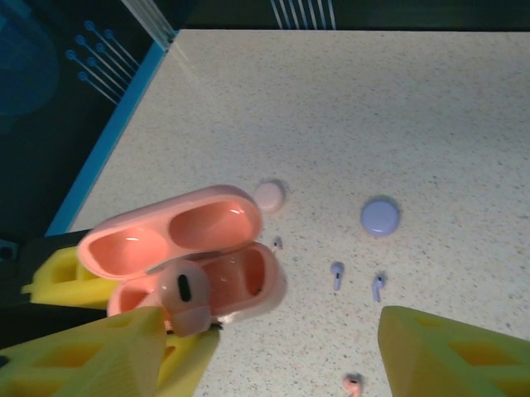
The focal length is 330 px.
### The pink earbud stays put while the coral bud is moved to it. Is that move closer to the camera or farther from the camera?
closer

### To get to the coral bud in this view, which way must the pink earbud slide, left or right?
right

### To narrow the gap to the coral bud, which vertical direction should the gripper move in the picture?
down

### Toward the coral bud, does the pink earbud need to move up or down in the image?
down

